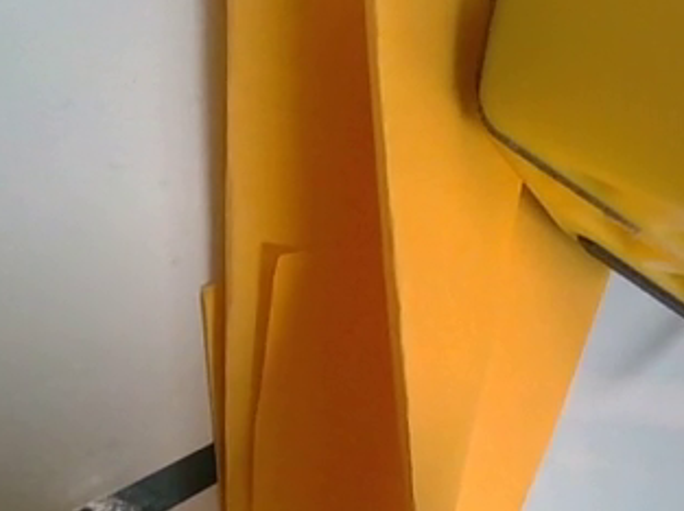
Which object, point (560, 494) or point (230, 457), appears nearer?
point (230, 457)

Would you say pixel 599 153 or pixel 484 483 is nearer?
pixel 599 153

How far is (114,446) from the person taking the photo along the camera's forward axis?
0.072 m

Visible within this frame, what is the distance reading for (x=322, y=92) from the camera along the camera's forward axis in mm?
83

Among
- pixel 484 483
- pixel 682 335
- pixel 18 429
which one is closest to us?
pixel 18 429

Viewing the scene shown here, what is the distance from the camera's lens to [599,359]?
0.149 metres

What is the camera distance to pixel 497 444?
112mm

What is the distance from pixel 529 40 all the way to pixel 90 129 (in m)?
0.040

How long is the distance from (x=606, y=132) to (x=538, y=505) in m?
0.076

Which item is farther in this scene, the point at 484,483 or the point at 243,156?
the point at 484,483

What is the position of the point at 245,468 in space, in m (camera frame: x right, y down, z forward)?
(-0.009, 0.020, 0.082)

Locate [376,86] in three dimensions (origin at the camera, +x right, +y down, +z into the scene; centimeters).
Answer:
(0.3, -1.5, 7.9)

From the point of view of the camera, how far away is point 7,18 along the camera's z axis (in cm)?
6.5

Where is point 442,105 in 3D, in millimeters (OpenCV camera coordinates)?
(10, -14, 85)

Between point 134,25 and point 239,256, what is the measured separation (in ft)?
0.069

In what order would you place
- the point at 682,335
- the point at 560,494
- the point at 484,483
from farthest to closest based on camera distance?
1. the point at 682,335
2. the point at 560,494
3. the point at 484,483

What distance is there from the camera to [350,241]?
86 millimetres

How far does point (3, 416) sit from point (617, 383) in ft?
0.393

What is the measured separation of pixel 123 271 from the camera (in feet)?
0.239

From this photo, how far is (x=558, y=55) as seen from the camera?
8.0 cm

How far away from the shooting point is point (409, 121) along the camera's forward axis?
82 mm

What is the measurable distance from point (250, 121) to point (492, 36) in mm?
25
